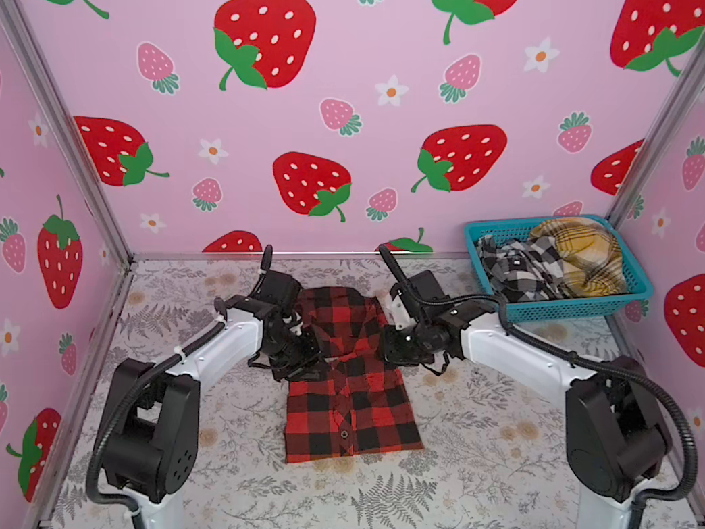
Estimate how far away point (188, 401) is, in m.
0.504
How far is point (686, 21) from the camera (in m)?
0.856
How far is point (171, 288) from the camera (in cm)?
117.2
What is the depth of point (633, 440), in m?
0.524
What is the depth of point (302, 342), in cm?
84.4
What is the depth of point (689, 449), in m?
0.426
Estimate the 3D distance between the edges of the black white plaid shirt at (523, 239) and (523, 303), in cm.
17.9
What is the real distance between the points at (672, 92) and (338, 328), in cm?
79.9
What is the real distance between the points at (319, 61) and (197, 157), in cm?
33.4
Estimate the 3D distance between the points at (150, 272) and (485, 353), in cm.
87.0
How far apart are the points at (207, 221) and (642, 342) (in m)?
1.035
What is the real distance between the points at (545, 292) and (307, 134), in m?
0.605
